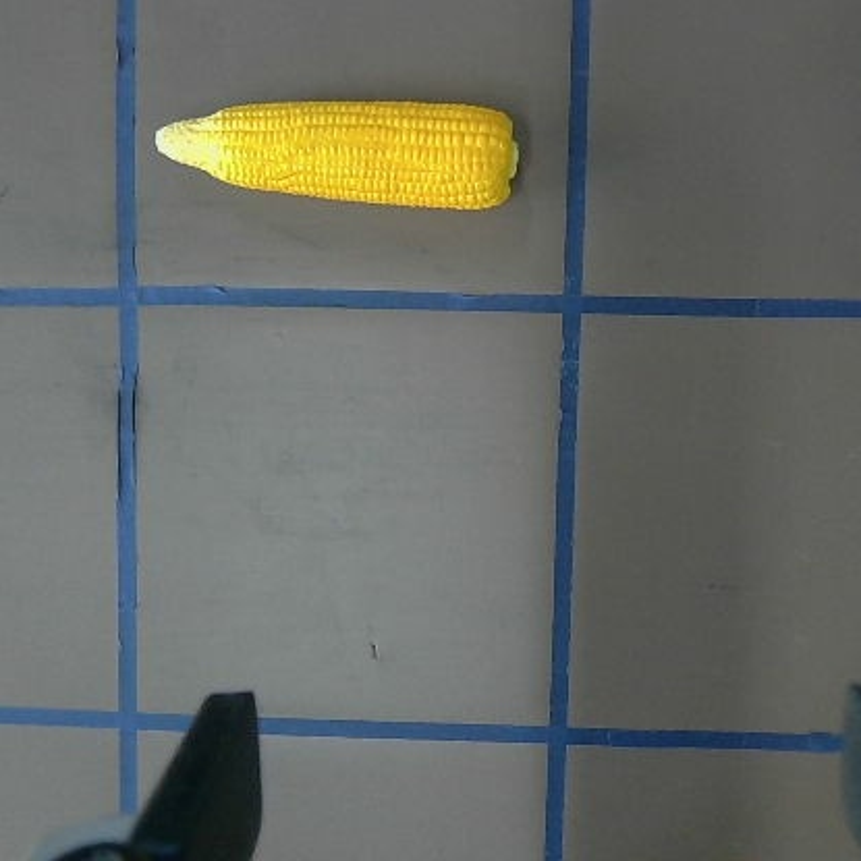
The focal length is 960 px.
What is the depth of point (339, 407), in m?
0.521
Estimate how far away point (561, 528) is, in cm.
52.2
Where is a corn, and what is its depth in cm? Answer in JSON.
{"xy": [405, 154], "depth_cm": 46.5}
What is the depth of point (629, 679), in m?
0.526
